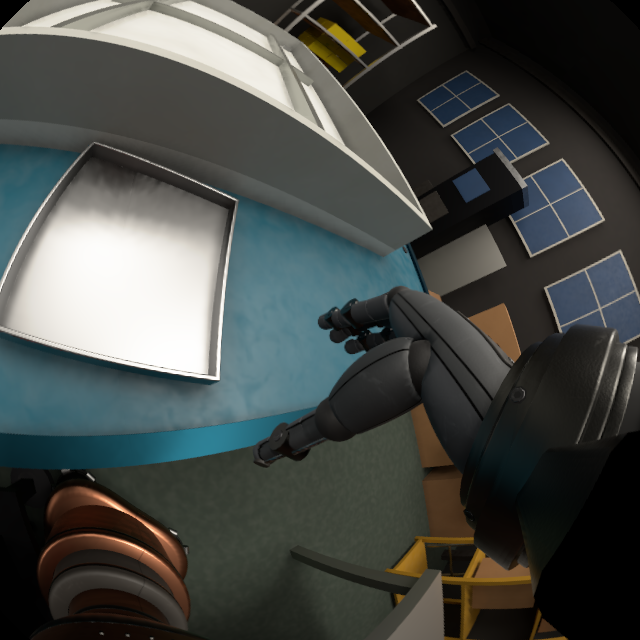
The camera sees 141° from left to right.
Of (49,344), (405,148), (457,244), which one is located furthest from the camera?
(405,148)

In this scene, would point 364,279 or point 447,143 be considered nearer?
point 364,279

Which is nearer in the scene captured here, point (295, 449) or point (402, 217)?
point (295, 449)

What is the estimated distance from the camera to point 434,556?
173.5 cm

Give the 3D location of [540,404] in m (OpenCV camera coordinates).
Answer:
(0.038, 0.015, 0.032)

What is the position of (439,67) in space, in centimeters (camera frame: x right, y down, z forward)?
(253.4, -535.5, 322.1)

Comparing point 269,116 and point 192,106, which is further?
point 269,116

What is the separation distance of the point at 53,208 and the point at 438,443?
2.62 m

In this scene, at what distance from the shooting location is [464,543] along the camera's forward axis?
52.08 inches

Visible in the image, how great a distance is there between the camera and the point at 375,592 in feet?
3.73

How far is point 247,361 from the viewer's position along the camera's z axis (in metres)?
0.32

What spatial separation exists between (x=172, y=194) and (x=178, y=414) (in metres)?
0.30

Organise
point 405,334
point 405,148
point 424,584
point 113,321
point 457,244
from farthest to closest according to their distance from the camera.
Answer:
point 405,148 → point 457,244 → point 424,584 → point 113,321 → point 405,334

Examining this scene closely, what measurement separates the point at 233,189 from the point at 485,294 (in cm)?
356.2

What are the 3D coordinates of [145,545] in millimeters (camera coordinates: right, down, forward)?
(-400, 517, 337)

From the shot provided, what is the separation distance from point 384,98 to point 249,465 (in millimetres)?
6624

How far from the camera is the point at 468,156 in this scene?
120.37 inches

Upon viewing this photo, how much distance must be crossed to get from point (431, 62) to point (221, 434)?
6.72 m

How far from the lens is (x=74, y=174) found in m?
0.19

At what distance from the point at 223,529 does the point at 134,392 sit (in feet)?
3.56

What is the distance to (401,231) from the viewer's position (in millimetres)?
639

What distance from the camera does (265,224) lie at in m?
0.44

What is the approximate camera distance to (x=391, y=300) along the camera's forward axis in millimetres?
114
